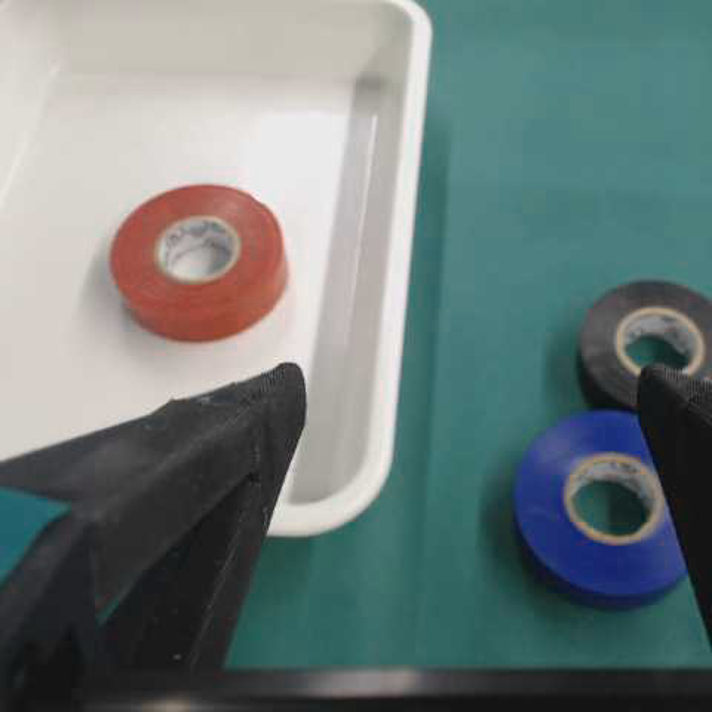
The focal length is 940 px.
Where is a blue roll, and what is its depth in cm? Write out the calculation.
Location: (604, 570)
Endpoints: (562, 423), (620, 607)
Span in pixels = sqrt((620 - 562)^2 + (607 - 423)^2) = 193 px
True span: about 7.4 cm
Distance from the camera = focal length * true span / span in pixels = 940 * 7.4 / 193 = 36.0 cm
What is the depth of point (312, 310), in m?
0.42
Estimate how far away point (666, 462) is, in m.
0.15
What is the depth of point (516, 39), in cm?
52.7
